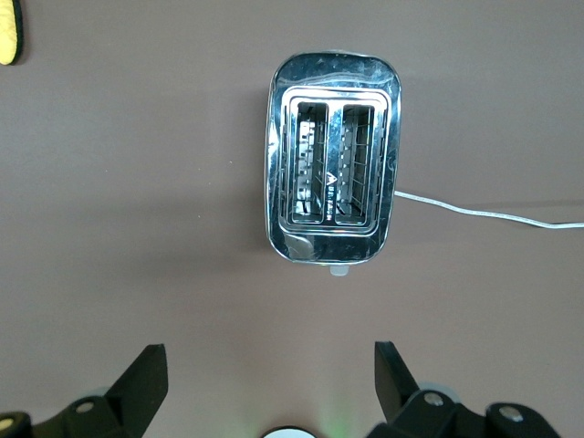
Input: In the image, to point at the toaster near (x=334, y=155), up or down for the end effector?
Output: up
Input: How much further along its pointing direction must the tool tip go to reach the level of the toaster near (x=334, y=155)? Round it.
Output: about 0.26 m
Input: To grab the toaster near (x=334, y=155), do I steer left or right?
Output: right
